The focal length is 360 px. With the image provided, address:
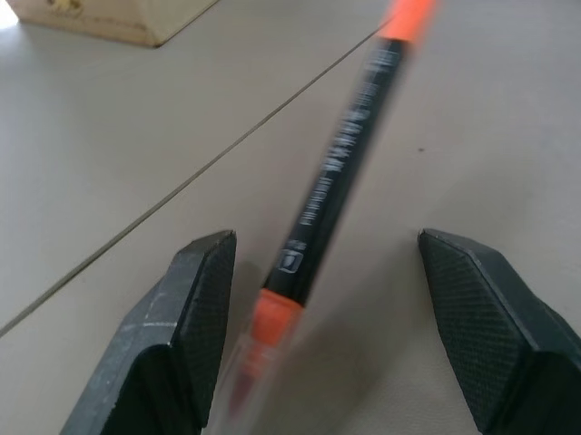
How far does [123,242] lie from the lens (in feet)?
0.370

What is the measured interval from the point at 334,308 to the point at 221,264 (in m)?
0.032

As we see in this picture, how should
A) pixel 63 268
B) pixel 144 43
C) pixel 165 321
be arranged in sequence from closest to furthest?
pixel 165 321, pixel 63 268, pixel 144 43

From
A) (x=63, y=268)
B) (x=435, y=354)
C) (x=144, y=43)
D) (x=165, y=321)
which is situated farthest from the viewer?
(x=144, y=43)

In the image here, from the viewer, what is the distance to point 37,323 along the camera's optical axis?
9.8 centimetres

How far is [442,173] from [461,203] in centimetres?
1.2

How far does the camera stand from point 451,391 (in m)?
0.081

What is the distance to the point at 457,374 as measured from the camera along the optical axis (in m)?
0.077

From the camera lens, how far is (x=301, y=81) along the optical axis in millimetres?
155

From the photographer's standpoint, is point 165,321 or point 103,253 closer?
point 165,321

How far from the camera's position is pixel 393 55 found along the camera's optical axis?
0.329 ft

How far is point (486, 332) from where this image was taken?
0.067 m

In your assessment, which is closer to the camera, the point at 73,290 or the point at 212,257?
the point at 212,257

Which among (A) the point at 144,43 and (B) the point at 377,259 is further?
(A) the point at 144,43

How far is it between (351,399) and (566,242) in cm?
7.5

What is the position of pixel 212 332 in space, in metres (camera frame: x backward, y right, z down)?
(-0.079, -0.017, 0.025)

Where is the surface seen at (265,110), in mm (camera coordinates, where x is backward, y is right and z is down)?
(-145, -10, -44)

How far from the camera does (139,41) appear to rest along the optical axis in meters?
0.192

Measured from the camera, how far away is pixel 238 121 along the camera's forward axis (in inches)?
5.59

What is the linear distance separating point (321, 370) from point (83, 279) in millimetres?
74

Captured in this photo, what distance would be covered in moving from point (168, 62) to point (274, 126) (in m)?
0.084

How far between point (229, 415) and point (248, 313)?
25 mm

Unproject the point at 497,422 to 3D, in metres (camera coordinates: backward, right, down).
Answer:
(-0.064, 0.038, 0.037)
